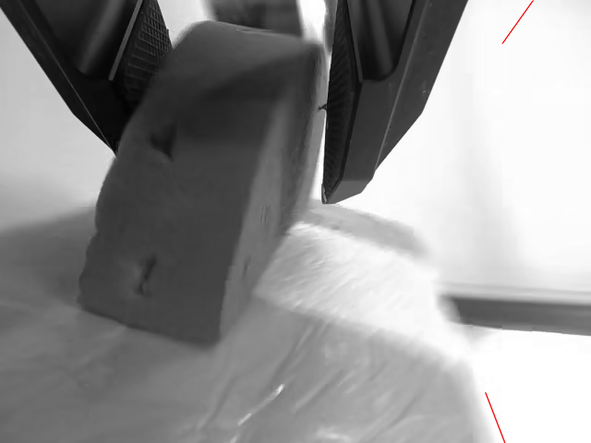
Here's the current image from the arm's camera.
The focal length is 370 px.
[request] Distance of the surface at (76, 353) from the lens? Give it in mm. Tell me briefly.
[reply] The camera is 59 mm from the surface at (76, 353).
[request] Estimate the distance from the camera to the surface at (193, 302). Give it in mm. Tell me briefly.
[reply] Somewhere near 61 mm.
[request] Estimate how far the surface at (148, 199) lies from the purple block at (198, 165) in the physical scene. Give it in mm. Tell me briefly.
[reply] approx 10 mm
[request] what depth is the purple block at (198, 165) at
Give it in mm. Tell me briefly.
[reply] It's about 62 mm away.
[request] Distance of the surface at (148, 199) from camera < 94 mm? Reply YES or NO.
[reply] YES.
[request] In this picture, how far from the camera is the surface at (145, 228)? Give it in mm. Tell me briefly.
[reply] Depth: 62 mm.
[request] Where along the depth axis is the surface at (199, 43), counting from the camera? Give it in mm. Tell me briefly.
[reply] That's 74 mm.
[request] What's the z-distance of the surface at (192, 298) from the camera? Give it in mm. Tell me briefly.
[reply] I'd estimate 61 mm.
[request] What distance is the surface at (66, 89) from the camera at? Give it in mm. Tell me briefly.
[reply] I'd estimate 65 mm.
